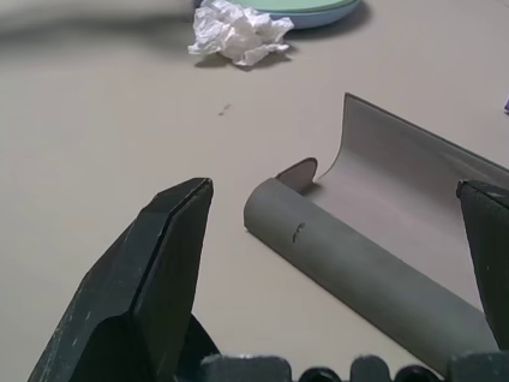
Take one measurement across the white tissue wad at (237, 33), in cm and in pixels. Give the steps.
True size ~ 8.6 cm
Endpoints: (194, 23), (288, 46)
Size in pixels = sqrt((288 - 194)**2 + (46 - 23)**2) = 97 px
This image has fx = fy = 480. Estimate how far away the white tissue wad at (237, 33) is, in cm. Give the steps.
Distance = focal length * true size / size in pixels = 480 * 8.6 / 97 = 42.6 cm
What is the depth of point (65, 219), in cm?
25.0
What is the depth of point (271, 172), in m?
0.296
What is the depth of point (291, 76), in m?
0.397
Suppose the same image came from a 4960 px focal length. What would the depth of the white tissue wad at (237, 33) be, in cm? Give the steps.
Distance = focal length * true size / size in pixels = 4960 * 8.6 / 97 = 439.8 cm
